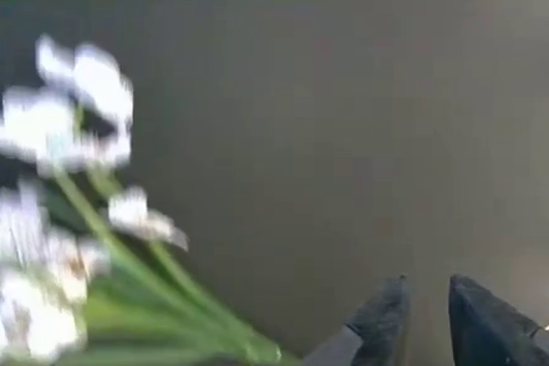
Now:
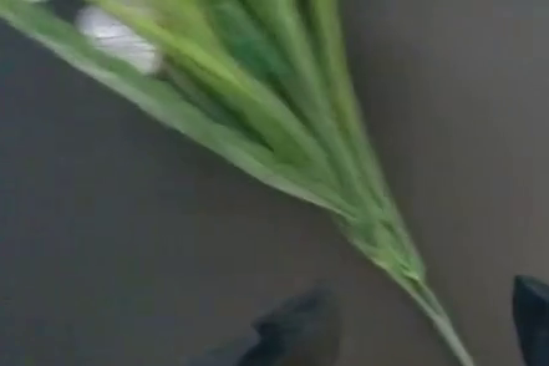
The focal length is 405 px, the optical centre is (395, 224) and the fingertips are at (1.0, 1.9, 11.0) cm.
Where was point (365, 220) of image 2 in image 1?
[241, 348]
